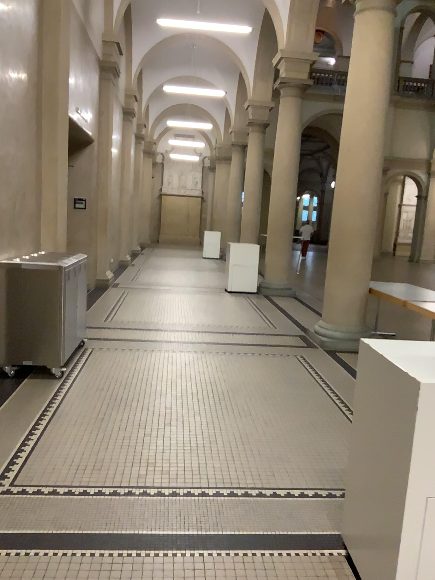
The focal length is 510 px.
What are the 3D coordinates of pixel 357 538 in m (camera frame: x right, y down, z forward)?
(0.60, 1.06, 2.16)

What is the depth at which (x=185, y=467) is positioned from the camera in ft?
9.87

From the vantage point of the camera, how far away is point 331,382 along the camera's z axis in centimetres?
471

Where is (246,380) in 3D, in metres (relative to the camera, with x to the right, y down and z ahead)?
(0.27, 0.83, 4.66)

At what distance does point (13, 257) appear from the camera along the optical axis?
468cm

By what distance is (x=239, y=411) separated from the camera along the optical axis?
3935 mm

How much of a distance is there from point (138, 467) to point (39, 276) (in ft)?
6.65

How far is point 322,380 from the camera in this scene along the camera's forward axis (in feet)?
15.7

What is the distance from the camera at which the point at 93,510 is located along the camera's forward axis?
252 cm

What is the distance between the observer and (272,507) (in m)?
2.63

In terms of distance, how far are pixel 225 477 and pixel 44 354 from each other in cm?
221

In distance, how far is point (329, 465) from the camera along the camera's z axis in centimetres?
315

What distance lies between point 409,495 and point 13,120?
430cm

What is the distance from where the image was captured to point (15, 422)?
3493 mm

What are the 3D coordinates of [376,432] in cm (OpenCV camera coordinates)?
(63, 57, 201)

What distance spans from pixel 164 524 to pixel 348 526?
863mm

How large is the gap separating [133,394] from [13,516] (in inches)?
68.9

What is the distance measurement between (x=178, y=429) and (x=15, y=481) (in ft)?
3.71
